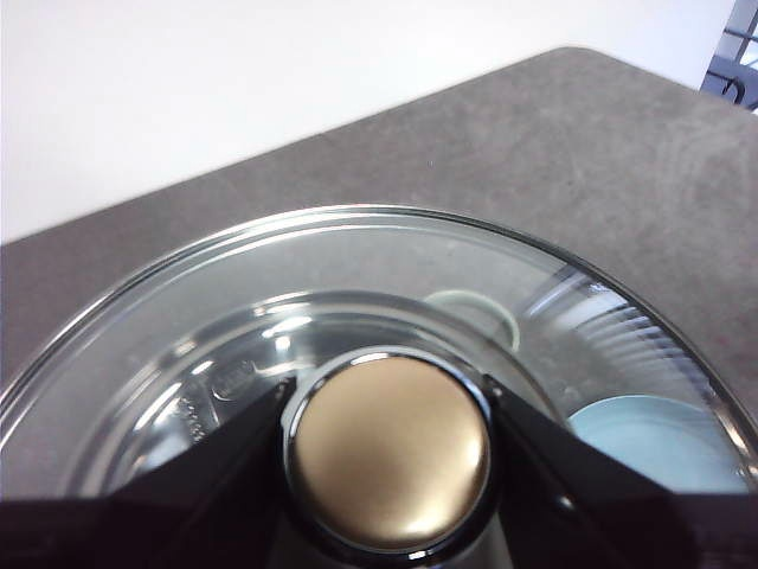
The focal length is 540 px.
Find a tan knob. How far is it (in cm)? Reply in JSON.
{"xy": [391, 453], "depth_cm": 9.6}
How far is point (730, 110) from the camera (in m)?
0.786
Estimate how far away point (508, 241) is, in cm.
18.9
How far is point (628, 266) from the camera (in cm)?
55.1
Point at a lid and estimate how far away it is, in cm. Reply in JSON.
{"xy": [264, 302], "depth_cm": 18.0}
